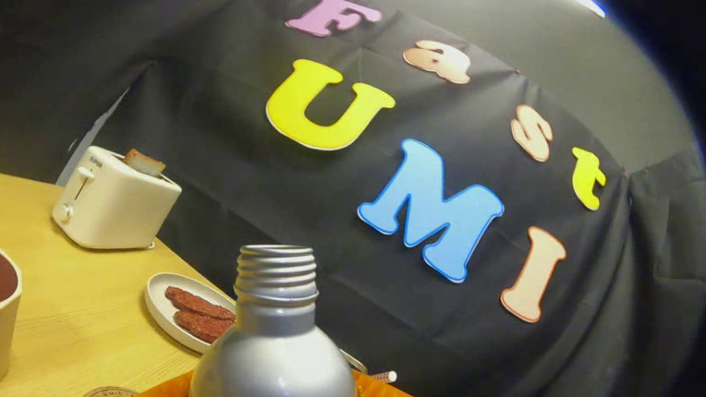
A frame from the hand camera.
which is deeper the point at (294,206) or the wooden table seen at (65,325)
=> The point at (294,206)
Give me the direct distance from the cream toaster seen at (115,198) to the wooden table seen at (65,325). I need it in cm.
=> About 24.9 centimeters
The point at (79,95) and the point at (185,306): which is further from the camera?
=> The point at (79,95)
